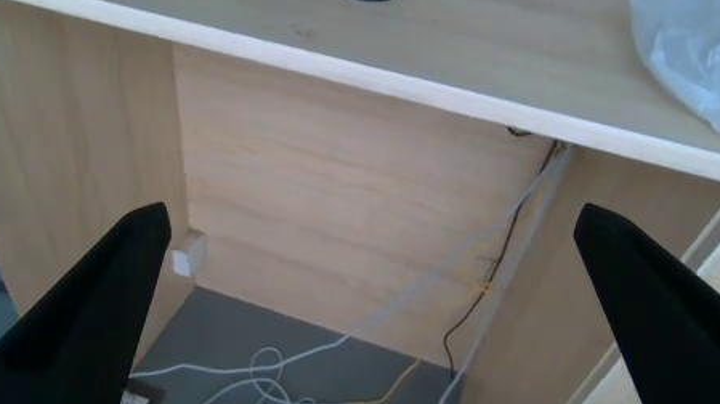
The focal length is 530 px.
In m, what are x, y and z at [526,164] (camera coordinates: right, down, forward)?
(0.283, -0.062, 0.912)

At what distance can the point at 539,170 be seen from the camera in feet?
2.99

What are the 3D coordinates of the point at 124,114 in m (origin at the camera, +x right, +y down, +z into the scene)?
(-0.386, -0.143, 0.862)

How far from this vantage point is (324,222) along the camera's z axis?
1.10m

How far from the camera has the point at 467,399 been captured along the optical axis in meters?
1.13

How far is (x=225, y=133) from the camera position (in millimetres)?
1017

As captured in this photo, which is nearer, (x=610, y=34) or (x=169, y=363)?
(x=610, y=34)

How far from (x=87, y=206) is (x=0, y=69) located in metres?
0.28

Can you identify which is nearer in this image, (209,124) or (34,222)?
(34,222)

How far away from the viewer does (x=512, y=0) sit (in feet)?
1.77

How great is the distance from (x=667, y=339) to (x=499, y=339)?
0.94m

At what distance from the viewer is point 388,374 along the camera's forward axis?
124.7 centimetres

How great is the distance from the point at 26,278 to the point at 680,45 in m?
0.85

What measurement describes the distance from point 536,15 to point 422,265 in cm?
67.4

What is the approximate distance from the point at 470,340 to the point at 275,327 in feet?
1.57

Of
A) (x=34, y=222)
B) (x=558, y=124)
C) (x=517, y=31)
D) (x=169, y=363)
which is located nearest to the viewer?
(x=558, y=124)

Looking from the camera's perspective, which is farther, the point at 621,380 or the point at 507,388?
the point at 507,388

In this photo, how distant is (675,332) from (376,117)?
0.85m

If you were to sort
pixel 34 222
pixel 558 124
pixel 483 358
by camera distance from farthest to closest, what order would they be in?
1. pixel 483 358
2. pixel 34 222
3. pixel 558 124

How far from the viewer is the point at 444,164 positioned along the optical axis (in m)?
0.95

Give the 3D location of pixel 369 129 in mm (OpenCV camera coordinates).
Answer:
(17, -126, 942)

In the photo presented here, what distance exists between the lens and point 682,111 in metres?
0.38

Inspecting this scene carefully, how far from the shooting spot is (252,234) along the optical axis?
3.865ft
